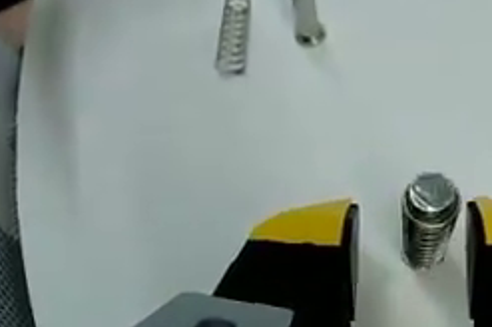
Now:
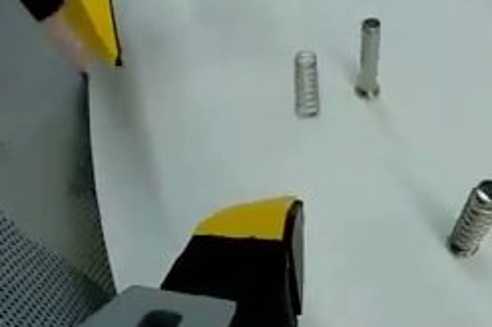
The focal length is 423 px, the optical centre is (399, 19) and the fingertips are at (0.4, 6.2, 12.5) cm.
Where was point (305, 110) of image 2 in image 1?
[228, 67]
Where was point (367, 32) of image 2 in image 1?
out of view
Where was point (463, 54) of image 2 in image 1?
out of view
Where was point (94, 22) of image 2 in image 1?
out of view
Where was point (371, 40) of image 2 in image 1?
out of view
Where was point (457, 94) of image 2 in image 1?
[427, 29]
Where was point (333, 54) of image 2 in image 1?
out of view
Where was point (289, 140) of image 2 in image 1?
[208, 103]
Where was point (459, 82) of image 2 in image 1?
[431, 13]
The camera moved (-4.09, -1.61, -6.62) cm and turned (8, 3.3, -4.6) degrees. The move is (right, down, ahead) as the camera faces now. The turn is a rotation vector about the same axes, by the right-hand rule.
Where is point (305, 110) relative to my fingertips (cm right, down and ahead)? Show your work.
Same point in image 1: (228, 67)
Lens distortion: large, but it has little effect on this depth
Without the rotation = (228, 67) rotated by (-8, -3.3, 4.6) degrees = (188, 114)
Disparity in x = 188 - 305 = -117 px
Pixels from centre = 188 - 399 = -211 px
Depth = (focal length * move right - pixels from centre * move ahead) / disparity = (423 * (-4.09) - (-211) * (-6.62)) / (-117) = (-1730.07 - 1396.82) / (-117) = -3126.89 / (-117) = 26.7 cm
Right of the camera: about -6.2 cm
Down from the camera: about 6.0 cm
Offset = (right, down, depth) - fingertips = (-6.2, 6.0, 26.7) - (0.4, 6.2, 12.5) = (-6.6, -0.2, 14.2) cm
Would the fingertips close on that exact spot? no
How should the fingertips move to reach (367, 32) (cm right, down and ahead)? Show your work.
Same point in image 1: out of view, so can't triangulate
Depth by eye: about 25.4 cm
Right of the camera = (x - centre x) * depth / focal length = (367 - 399) * 25.4 / 423 = -1.9 cm
Down from the camera = (y - centre y) * depth / focal length = (32 - 19) * 25.4 / 423 = 0.8 cm
Offset = (right, down, depth) - fingertips = (-1.9, 0.8, 25.4) - (0.4, 6.2, 12.5) = (-2.3, -5.4, 12.9) cm
Would the fingertips close on that exact spot? no
